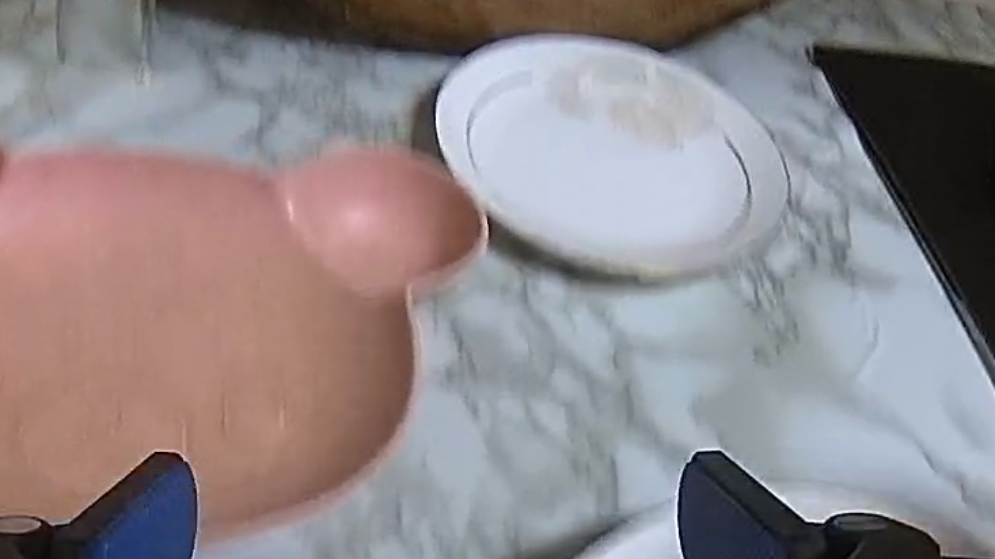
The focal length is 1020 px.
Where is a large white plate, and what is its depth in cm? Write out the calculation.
Position in the image: (604, 152)
Opposite edges: (436, 121), (788, 192)
Size in the image = √((788 − 436)² + (192 − 121)²) = 359 px
Physical size ≈ 15.5 cm
Distance from the camera = focal length × physical size ÷ size in the image = 1020 × 15.5 ÷ 359 = 44.0 cm
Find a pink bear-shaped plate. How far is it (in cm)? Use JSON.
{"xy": [25, 324], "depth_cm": 32.7}
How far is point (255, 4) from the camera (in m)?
0.497
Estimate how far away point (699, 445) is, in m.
0.335
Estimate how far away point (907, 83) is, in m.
0.524
